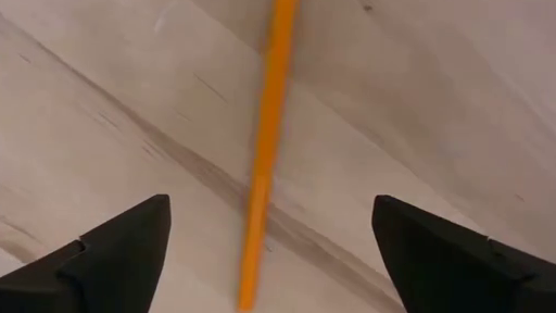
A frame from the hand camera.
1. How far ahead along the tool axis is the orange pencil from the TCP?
About 37mm.
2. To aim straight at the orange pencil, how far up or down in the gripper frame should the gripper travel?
Move 45mm up.
